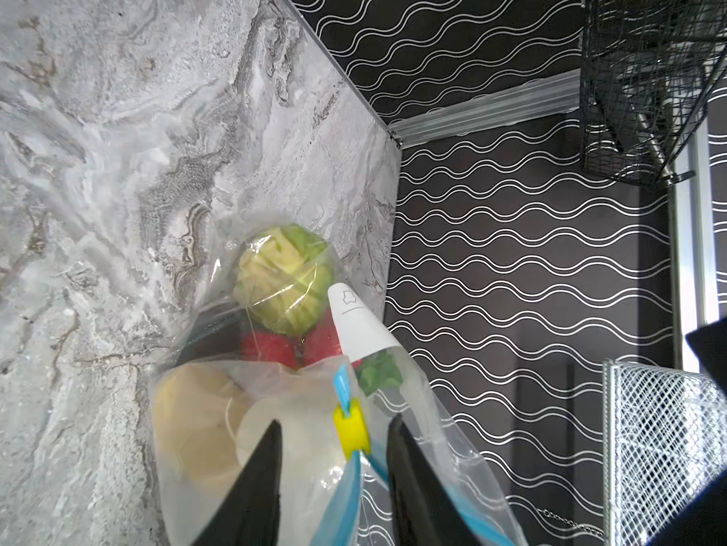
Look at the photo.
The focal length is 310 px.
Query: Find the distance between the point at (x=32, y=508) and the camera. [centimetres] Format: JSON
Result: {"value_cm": 17.4}
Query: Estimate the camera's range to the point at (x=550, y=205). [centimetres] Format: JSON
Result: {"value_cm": 51.3}
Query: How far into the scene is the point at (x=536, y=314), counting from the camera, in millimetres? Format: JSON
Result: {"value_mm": 498}
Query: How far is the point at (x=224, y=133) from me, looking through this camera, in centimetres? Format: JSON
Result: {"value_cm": 27.7}
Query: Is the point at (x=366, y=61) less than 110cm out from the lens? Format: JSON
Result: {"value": true}
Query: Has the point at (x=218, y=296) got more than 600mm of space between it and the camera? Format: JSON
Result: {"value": false}
